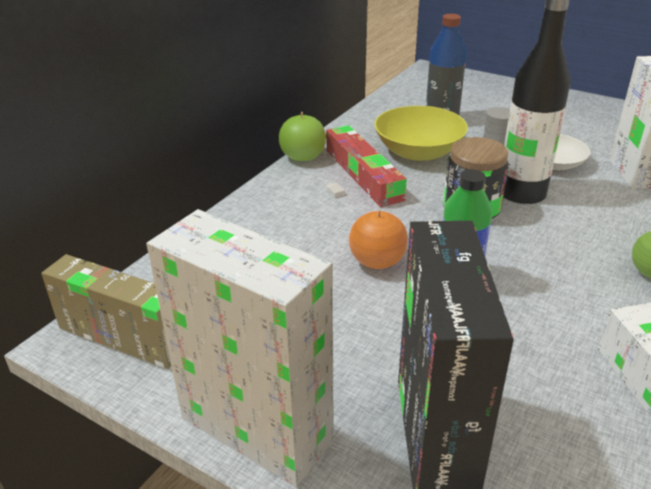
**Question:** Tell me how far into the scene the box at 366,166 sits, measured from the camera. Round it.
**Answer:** It's 41 inches away.

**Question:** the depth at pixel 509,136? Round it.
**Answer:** It's 39 inches away.

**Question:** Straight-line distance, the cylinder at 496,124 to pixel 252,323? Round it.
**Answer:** Somewhere around 30 inches.

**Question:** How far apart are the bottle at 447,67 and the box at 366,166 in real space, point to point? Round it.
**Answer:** Estimated: 11 inches.

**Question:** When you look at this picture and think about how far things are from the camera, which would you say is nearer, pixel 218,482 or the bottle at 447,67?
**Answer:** Pixel 218,482 is the nearer one.

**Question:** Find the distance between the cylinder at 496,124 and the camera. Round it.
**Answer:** It's about 46 inches away.

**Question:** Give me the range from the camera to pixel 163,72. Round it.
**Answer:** Looks like 42 inches.

